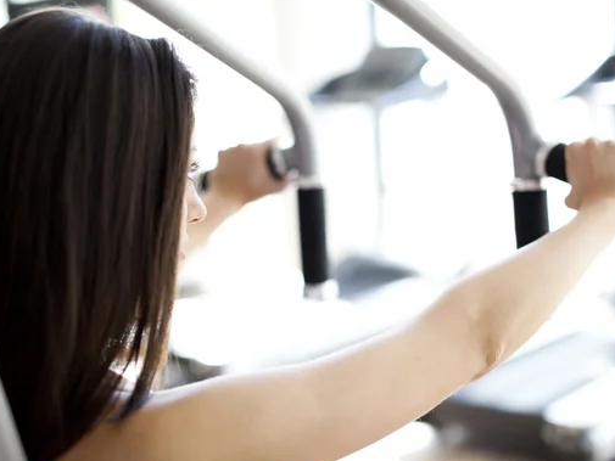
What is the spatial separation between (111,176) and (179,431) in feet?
0.72

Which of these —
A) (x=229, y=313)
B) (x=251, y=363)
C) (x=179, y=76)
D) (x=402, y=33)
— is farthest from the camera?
(x=402, y=33)

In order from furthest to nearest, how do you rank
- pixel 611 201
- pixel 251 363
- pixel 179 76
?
pixel 251 363, pixel 611 201, pixel 179 76

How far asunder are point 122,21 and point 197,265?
810 millimetres

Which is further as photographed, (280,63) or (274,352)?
(280,63)

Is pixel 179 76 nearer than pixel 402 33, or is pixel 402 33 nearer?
pixel 179 76

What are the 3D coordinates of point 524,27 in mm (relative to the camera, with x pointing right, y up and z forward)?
(587, 551, 2281)

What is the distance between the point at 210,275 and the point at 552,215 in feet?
3.80

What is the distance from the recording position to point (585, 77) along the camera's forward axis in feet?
6.07

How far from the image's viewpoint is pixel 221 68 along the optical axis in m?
2.63

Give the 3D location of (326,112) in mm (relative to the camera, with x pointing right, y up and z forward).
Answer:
(65, 393, 2801)

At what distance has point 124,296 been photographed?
72 centimetres

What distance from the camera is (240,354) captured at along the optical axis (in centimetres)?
172

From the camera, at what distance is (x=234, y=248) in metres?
2.94

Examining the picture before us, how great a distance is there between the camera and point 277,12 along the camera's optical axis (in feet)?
9.66

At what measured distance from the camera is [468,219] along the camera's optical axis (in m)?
2.56

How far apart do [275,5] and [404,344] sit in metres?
2.35

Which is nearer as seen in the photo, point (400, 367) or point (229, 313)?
point (400, 367)

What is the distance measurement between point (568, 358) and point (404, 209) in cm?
117

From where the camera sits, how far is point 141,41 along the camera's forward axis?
74 centimetres

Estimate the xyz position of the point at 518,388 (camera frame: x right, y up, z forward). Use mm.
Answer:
(380, -286, 1515)

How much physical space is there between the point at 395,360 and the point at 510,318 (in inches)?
5.1

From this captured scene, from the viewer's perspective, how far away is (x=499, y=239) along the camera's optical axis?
2438mm
